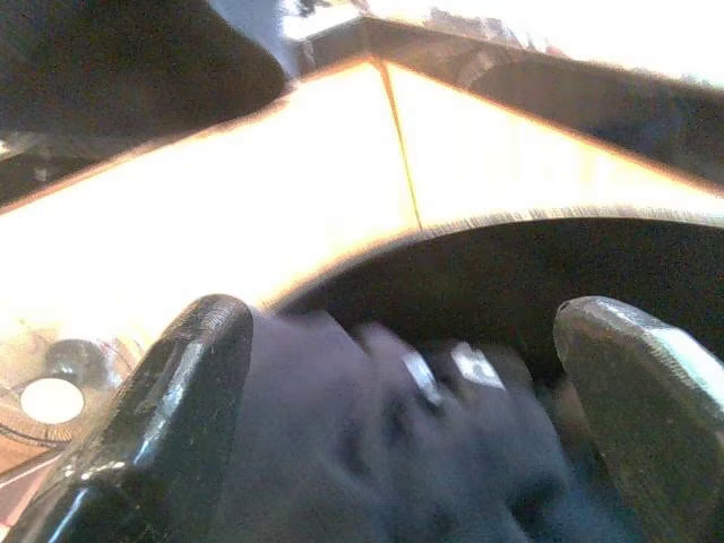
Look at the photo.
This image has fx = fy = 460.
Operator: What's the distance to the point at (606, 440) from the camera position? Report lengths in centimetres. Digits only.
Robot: 8.5
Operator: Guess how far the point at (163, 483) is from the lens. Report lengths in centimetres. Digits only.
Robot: 6.1
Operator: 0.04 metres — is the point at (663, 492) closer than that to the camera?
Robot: Nope
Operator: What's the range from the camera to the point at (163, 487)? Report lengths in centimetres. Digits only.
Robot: 6.1
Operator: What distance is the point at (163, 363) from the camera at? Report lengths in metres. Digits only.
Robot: 0.070
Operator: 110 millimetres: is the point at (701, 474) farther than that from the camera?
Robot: Nope
